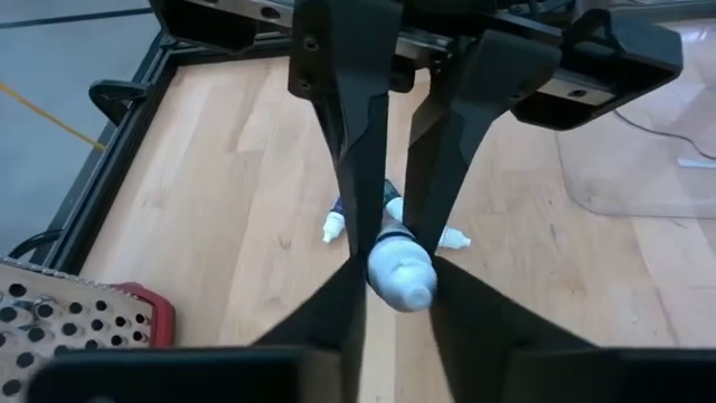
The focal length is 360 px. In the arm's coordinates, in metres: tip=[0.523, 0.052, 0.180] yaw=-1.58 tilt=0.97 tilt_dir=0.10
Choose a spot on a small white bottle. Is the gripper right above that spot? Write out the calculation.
Small white bottle: at (399, 274)
Where the gripper would land: (413, 376)
Offset right in the picture ≈ 0.002 m
Offset up in the picture ≈ -0.009 m (measured in the arm's xy plane; from this camera angle, the point appears above the landing spot)
Picture right, in the arm's axes = (cos(yaw), sin(yaw)) = (cos(-1.58), sin(-1.58)) = (-0.009, -1.000)
Picture up, in the arm's axes = (-sin(yaw), cos(yaw)) = (1.000, -0.009)
Move = offset right · picture right + offset up · picture up = 0.002 · (-0.009, -1.000) + (-0.009) · (1.000, -0.009) = (-0.009, -0.002) m
Goal = tip + move = (0.523, 0.052) + (-0.009, -0.002) = (0.514, 0.050) m
Length of the move = √((-0.009)² + (-0.002)²) = 0.009 m
Lined up (within 0.02 m)? 0.009 < 0.02, so yes
